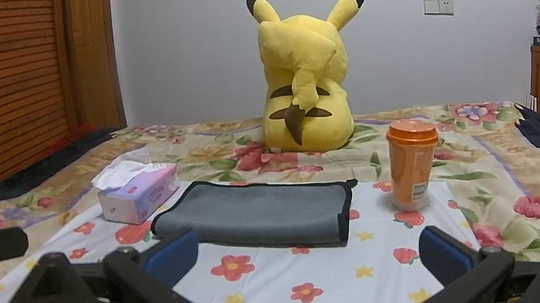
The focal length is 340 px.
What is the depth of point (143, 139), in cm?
100.1
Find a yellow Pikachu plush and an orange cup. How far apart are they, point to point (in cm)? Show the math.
Yellow Pikachu plush: pixel (307, 116), depth ~ 80.7 cm
Orange cup: pixel (413, 138), depth ~ 46.9 cm
Difference in the image plane ~ 16.9 cm
Depth difference = 80.7 - 46.9 = 33.8 cm
Total distance = sqrt(difference in the image plane**2 + depth difference**2) = sqrt(16.9**2 + 33.8**2) = 37.8 cm
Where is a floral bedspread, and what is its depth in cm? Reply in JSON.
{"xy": [521, 202], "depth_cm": 51.9}
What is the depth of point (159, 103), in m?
1.927
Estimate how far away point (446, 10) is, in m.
1.593
